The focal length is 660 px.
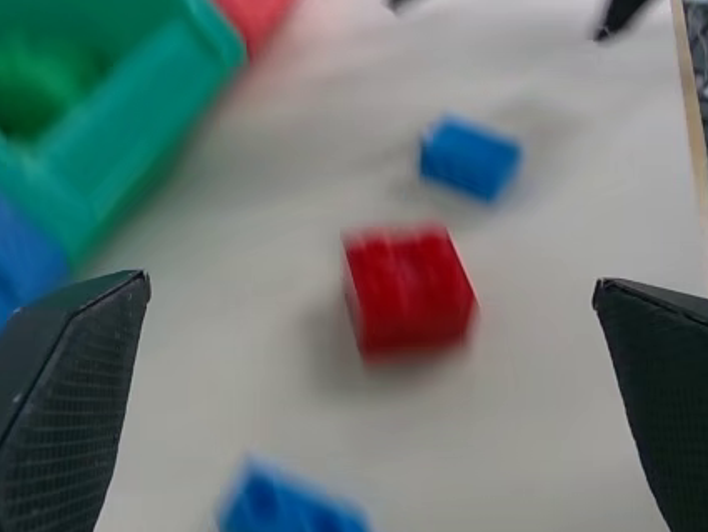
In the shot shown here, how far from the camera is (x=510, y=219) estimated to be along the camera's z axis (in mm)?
234

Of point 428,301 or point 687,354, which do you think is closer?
point 687,354

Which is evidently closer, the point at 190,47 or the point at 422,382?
the point at 422,382

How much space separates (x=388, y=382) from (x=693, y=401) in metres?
0.113

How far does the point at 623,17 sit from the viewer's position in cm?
26.0

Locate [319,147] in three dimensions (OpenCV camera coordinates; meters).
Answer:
(-0.014, -0.047, 0.260)

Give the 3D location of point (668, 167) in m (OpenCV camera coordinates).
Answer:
(0.120, -0.038, 0.254)

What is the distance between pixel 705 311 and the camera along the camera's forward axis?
82 millimetres

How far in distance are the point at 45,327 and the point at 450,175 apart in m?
0.189

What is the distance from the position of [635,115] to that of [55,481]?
270 mm

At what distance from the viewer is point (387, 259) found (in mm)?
192

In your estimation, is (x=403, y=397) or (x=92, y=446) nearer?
(x=92, y=446)

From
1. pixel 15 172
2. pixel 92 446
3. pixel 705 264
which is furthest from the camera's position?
pixel 705 264

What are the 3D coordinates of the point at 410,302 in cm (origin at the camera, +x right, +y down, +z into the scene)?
(1.5, 1.0, 18.3)

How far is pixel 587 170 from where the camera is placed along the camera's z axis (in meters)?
0.252

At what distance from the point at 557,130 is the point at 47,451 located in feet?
0.805

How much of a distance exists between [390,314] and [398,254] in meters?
0.021

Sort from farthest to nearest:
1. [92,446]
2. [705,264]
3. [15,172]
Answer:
[705,264] → [15,172] → [92,446]

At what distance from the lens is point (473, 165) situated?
0.237 meters

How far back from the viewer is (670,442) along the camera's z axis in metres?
0.083

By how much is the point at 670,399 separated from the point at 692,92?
9.83 inches

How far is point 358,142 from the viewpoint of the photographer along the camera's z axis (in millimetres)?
264

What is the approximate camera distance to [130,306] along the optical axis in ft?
0.303
